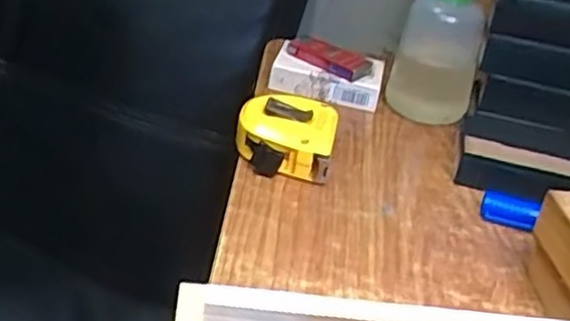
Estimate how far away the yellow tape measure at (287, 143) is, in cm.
46.9
